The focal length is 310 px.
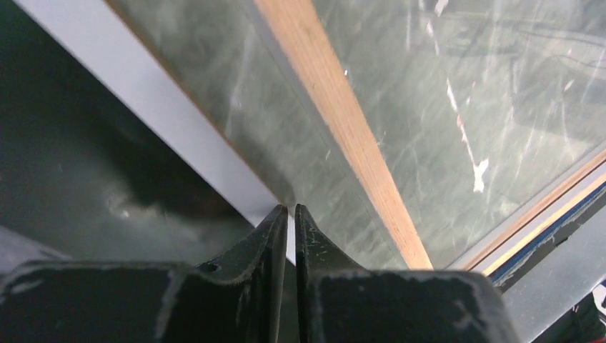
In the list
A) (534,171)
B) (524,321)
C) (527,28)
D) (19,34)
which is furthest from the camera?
(524,321)

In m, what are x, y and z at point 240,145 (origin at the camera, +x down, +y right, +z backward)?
(-0.011, -0.025, -0.126)

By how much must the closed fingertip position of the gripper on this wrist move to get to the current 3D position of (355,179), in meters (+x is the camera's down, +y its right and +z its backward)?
(-0.014, 0.035, -0.017)

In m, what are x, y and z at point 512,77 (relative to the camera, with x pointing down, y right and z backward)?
(-0.056, 0.123, -0.179)

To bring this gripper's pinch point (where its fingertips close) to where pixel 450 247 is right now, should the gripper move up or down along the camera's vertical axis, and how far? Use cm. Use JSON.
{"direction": "down", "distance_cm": 4.5}

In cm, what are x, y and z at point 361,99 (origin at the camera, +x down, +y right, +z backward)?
(-3.4, 2.7, -14.1)

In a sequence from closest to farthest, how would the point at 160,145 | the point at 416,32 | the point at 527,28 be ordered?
the point at 160,145
the point at 416,32
the point at 527,28

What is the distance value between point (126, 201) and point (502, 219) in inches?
11.50

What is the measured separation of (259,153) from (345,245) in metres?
0.093

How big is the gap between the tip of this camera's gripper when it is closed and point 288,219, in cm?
1.0

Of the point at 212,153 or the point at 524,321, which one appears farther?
the point at 524,321

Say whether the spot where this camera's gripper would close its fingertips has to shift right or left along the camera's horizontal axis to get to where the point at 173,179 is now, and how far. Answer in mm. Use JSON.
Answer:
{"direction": "left", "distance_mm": 44}

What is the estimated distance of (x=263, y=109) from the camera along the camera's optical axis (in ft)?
0.403

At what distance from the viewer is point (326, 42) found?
11.9 centimetres

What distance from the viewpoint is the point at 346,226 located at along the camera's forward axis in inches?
7.21

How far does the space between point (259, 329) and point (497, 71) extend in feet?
0.592

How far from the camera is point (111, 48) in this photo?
90 mm

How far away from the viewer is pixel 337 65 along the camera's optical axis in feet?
0.414

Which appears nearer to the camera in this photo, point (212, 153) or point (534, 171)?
point (212, 153)

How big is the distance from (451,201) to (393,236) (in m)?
0.052

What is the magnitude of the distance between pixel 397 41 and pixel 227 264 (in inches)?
4.53

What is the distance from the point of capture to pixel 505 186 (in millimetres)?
243

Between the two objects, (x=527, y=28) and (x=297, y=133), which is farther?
(x=527, y=28)

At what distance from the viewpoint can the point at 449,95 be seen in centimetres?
16.4

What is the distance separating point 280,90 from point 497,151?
6.75 inches

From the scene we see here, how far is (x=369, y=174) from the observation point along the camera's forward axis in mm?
168

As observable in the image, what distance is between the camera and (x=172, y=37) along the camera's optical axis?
0.316 feet
